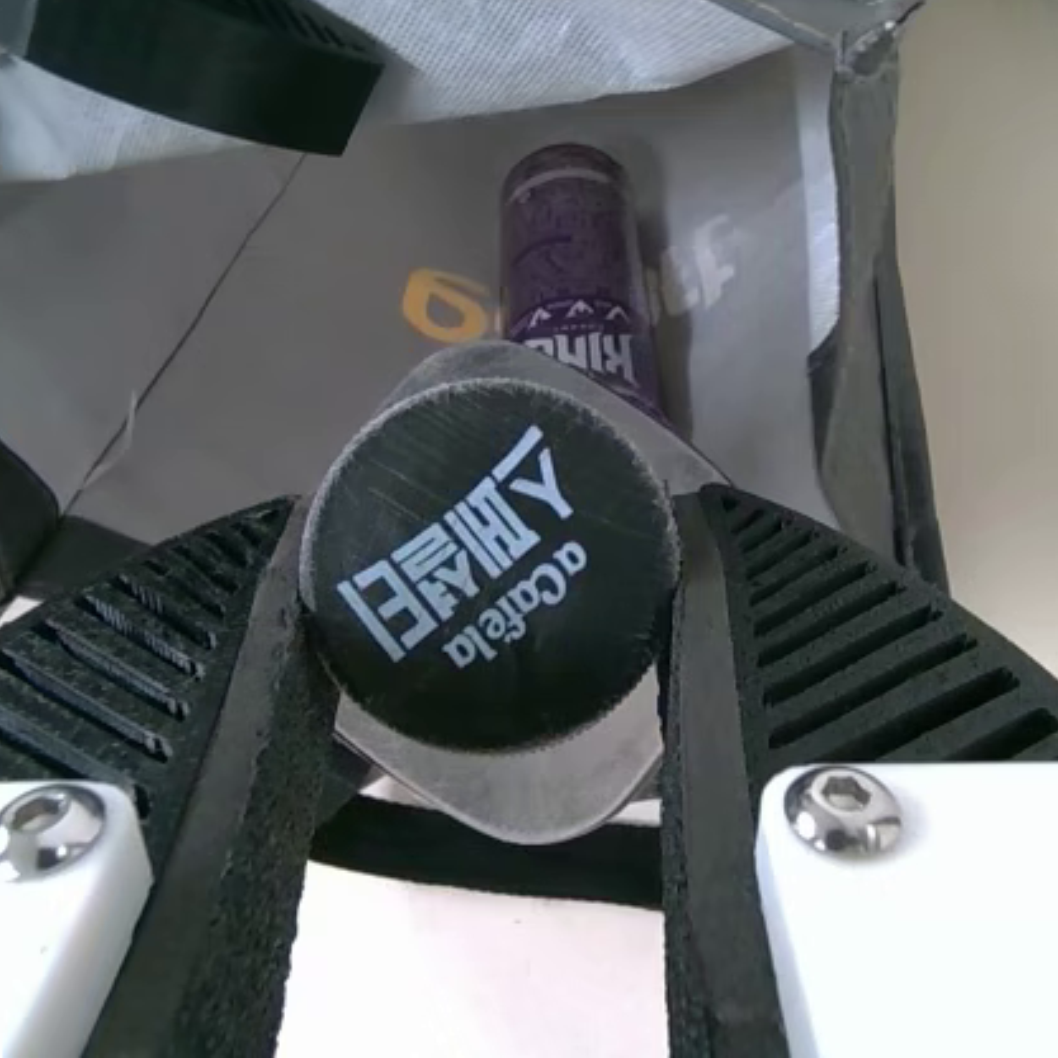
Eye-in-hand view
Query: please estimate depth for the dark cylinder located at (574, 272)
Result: 352 mm
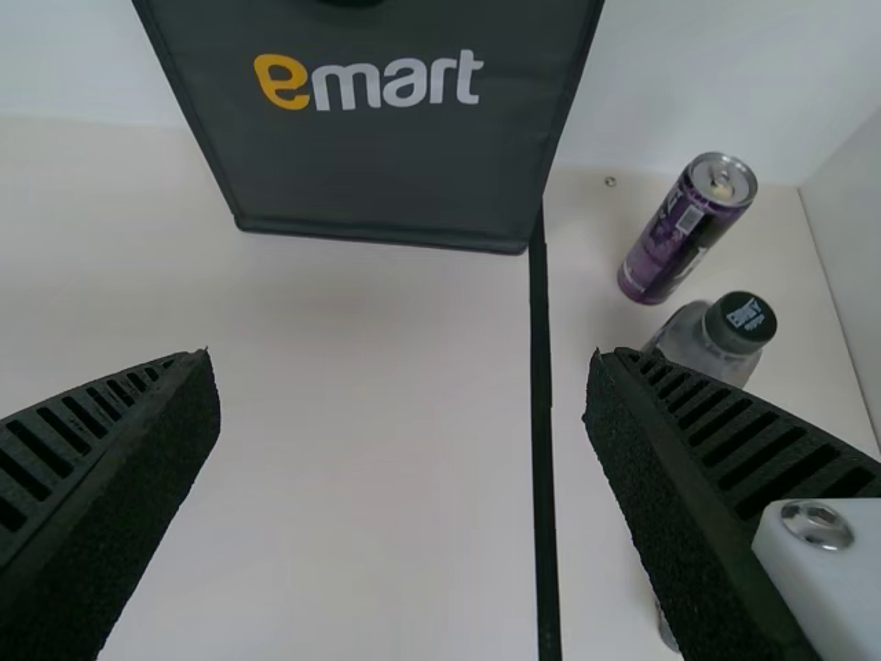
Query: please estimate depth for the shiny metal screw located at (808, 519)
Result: 60 mm
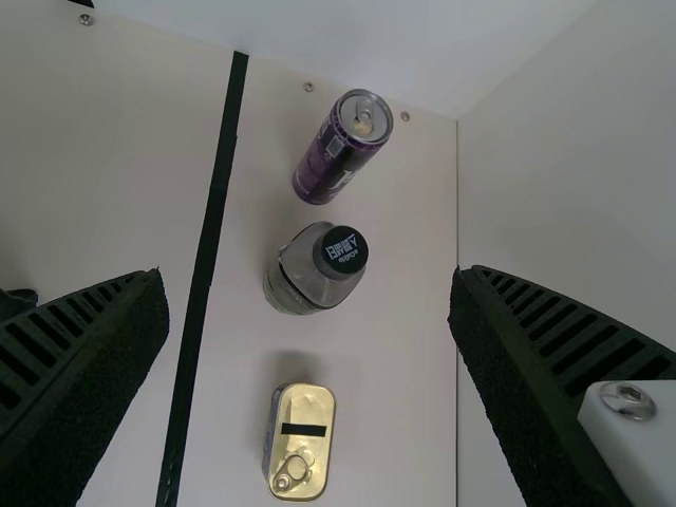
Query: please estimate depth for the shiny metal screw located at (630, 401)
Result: 57 mm
